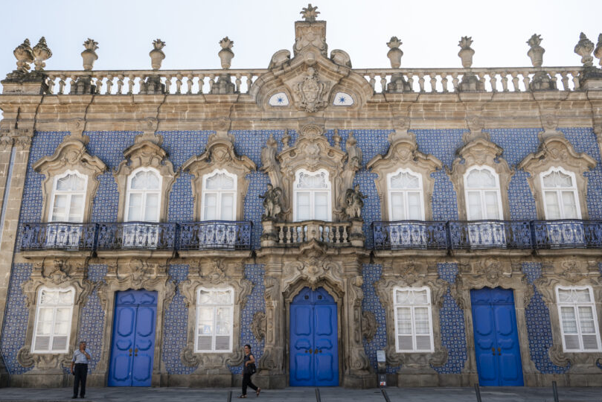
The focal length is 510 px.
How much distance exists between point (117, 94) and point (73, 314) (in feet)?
20.7

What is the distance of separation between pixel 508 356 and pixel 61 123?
13741 mm

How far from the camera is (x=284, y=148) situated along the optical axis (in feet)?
46.7

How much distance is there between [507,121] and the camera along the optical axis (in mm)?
14483

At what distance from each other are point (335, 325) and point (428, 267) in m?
2.84

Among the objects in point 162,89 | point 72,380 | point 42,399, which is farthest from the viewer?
point 162,89

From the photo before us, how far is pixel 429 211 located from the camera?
13698 millimetres

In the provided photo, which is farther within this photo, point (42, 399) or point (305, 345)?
point (305, 345)

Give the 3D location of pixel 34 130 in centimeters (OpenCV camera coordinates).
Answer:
(-764, -202, 1473)

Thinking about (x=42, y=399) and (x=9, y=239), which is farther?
(x=9, y=239)

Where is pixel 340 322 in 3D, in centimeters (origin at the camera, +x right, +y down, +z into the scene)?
(100, 309, 1291)

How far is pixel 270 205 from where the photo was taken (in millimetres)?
13217

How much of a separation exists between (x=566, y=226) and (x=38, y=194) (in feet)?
46.7

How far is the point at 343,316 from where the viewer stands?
42.2 feet

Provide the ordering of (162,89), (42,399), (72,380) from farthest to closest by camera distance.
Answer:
(162,89)
(72,380)
(42,399)

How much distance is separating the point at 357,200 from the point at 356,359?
13.0 ft

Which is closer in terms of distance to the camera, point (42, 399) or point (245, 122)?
point (42, 399)

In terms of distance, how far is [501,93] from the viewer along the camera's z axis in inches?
571

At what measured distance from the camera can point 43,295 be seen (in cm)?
1337

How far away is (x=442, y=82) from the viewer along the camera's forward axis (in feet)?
49.0

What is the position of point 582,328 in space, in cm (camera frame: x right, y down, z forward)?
(711, 322, 1277)

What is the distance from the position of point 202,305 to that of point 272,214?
2981 millimetres

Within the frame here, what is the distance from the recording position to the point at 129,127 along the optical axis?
48.5 feet
